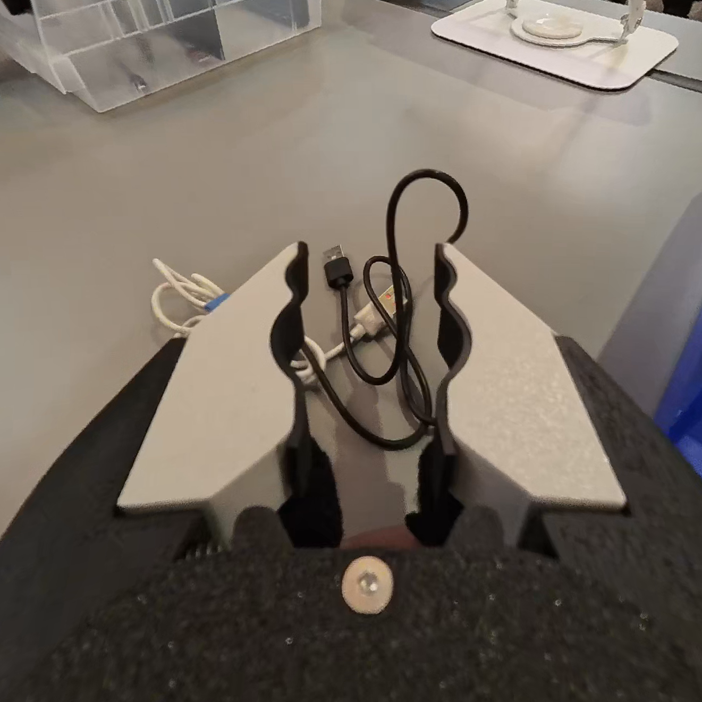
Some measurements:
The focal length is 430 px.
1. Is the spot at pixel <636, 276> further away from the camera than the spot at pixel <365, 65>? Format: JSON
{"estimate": false}
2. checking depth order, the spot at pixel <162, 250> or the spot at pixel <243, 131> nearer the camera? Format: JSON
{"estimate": "spot at pixel <162, 250>"}
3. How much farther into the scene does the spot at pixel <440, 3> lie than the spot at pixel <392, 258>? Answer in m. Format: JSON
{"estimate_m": 0.263}
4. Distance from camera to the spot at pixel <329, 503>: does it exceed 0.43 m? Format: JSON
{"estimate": false}
